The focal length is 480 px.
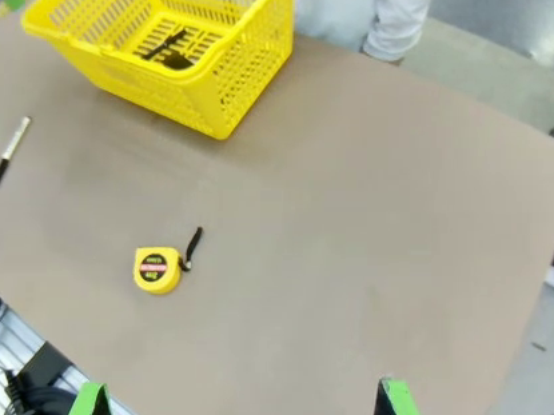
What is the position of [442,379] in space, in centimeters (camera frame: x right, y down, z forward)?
(19.1, 19.1, 50.6)

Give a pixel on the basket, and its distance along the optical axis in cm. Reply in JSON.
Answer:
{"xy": [214, 79], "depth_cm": 55.1}

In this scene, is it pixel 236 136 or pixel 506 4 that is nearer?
pixel 236 136

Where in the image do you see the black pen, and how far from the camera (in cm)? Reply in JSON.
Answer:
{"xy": [167, 43], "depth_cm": 77.5}

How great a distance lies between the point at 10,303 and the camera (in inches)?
24.66

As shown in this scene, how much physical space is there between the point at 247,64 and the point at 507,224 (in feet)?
1.274

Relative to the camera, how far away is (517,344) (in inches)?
20.04

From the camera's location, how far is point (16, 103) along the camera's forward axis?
0.801 metres

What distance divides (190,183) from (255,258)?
0.483 ft

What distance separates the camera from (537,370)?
130.5 centimetres

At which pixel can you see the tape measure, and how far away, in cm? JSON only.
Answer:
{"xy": [156, 268], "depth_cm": 59.1}

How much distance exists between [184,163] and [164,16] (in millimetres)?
314

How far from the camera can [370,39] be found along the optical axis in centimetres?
89.1

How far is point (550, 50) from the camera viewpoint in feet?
5.911

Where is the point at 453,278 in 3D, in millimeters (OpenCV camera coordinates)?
(213, 82, 553)

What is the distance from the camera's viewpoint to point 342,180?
0.629 m

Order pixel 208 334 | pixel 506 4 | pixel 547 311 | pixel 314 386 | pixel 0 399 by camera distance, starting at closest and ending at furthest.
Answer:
pixel 314 386
pixel 208 334
pixel 0 399
pixel 547 311
pixel 506 4

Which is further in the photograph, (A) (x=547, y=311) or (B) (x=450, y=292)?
(A) (x=547, y=311)

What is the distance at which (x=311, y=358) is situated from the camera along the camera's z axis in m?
0.539

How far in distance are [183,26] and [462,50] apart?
143.9cm

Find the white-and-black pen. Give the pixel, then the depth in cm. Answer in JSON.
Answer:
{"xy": [11, 151], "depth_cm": 74.4}
